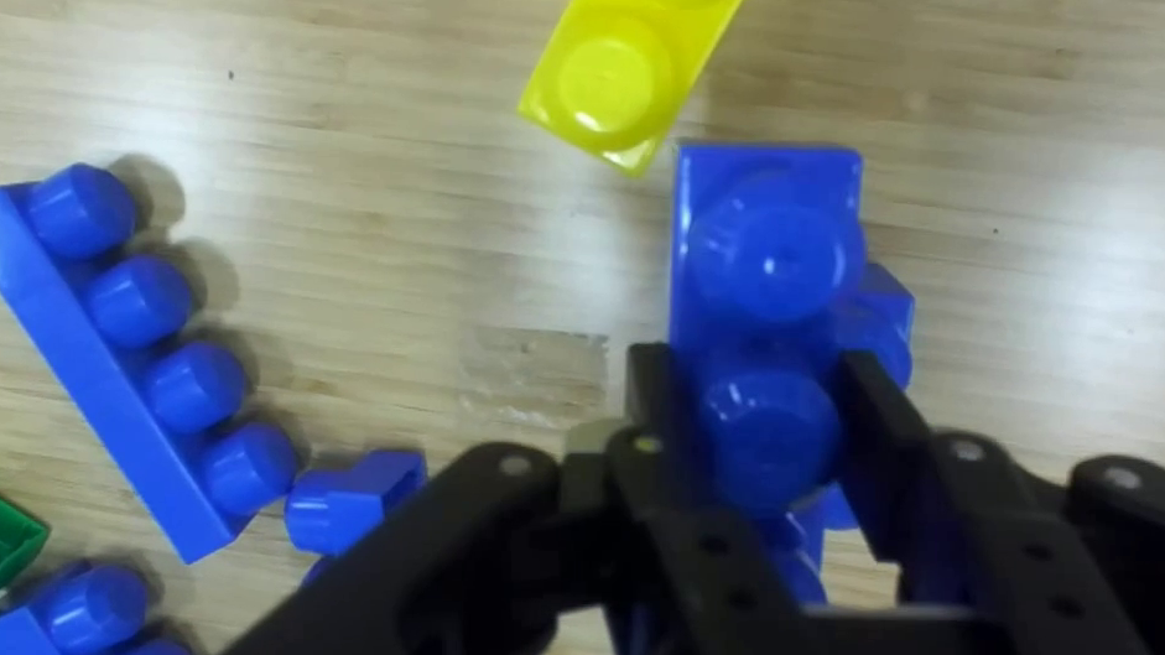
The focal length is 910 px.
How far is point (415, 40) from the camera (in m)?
0.27
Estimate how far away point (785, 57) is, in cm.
26.2
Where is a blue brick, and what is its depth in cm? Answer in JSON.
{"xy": [344, 499], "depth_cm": 28.0}
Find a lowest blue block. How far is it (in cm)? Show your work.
Position in the image: (784, 301)
Opposite edges: (786, 510), (794, 146)
Size in pixels = sqrt((794 - 786)^2 + (510 - 146)^2) = 364 px
Physical size: about 6.3 cm
Depth = focal length * physical size / size in pixels = 910 * 6.3 / 364 = 15.8 cm
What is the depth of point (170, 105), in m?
0.29
